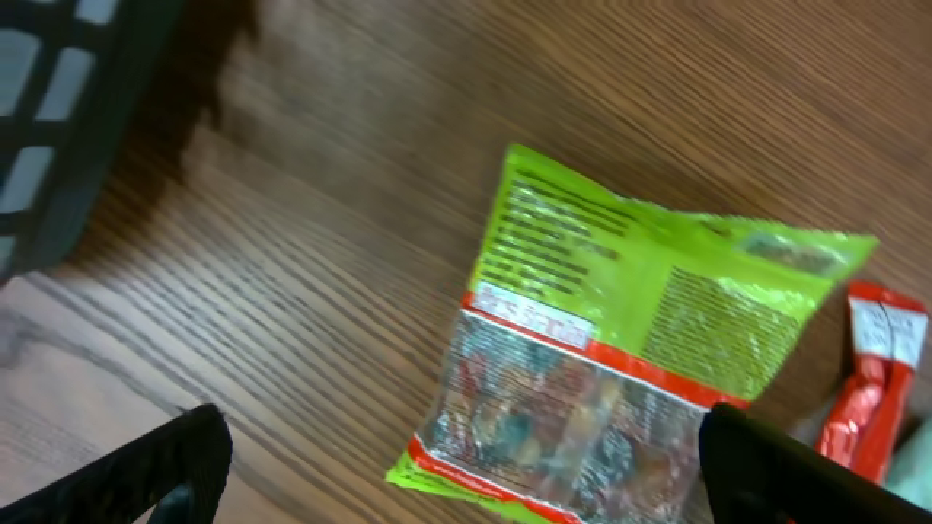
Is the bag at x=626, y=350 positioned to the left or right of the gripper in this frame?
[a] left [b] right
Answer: [b] right
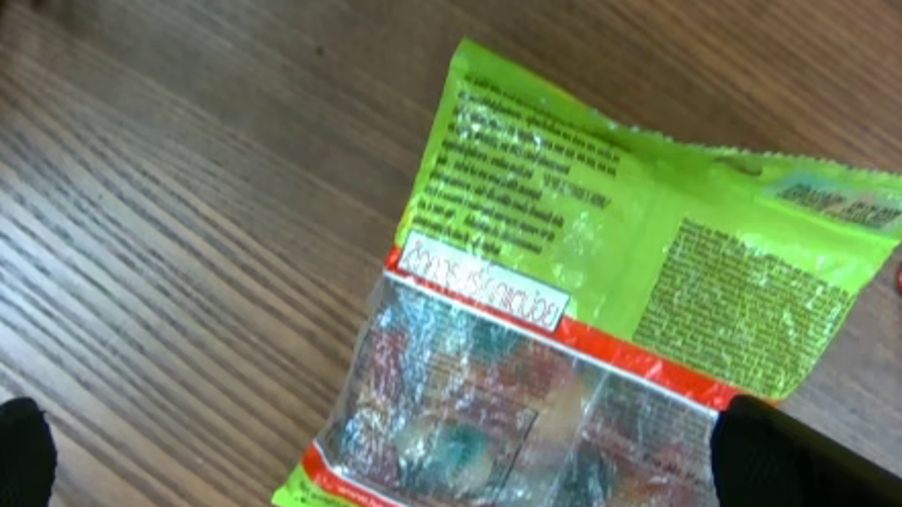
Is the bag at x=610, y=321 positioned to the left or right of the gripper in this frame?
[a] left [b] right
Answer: [b] right
